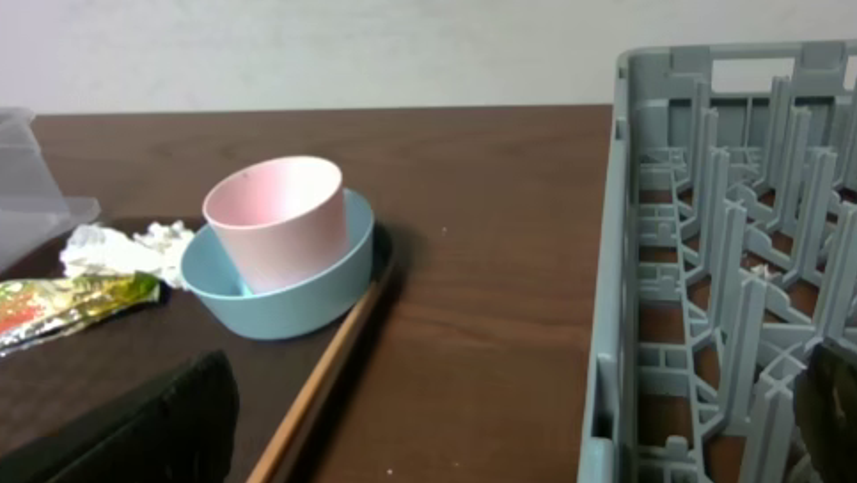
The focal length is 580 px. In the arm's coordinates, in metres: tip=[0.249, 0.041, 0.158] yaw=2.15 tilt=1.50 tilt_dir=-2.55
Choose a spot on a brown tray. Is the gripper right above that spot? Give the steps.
Brown tray: at (18, 393)
Going straight down, the gripper lands: below the image
Error right in the image: about -0.304 m
Error up in the image: about 0.160 m
Image right, in the arm's axes = (cos(yaw), sin(yaw)) = (cos(2.15), sin(2.15)) = (-0.547, 0.837)
Image up, in the arm's axes = (-sin(yaw), cos(yaw)) = (-0.837, -0.547)
Move = error right * image right + error up * image up = -0.304 * (-0.547, 0.837) + 0.160 * (-0.837, -0.547) = (0.032, -0.342) m
Target = tip + move = (0.249, 0.041) + (0.032, -0.342) = (0.281, -0.301) m
Distance to move = sqrt(0.032^2 + (-0.342)^2) = 0.343 m
Lined up (within 0.02 m)? 0.343 >= 0.02, so no
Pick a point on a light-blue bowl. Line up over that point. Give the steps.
Light-blue bowl: at (283, 313)
Going straight down, the gripper lands: below the image
Error right in the image: about -0.144 m
Error up in the image: about 0.179 m
Image right, in the arm's axes = (cos(yaw), sin(yaw)) = (cos(2.15), sin(2.15)) = (-0.547, 0.837)
Image up, in the arm's axes = (-sin(yaw), cos(yaw)) = (-0.837, -0.547)
Move = error right * image right + error up * image up = -0.144 * (-0.547, 0.837) + 0.179 * (-0.837, -0.547) = (-0.071, -0.218) m
Target = tip + move = (0.249, 0.041) + (-0.071, -0.218) = (0.178, -0.177) m
Distance to move = sqrt((-0.071)^2 + (-0.218)^2) = 0.229 m
Lined up to begin with (within 0.02 m)? 0.229 >= 0.02, so no
